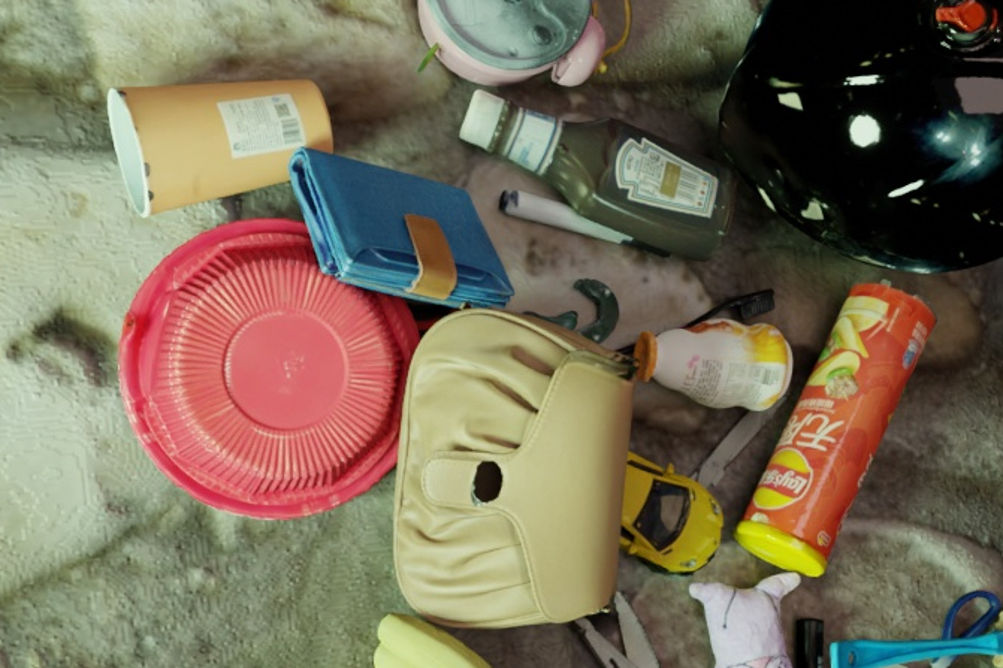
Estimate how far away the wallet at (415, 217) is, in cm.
87.3
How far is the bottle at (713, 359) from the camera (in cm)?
97.1
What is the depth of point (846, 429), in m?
0.96
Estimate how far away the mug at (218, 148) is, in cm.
86.0
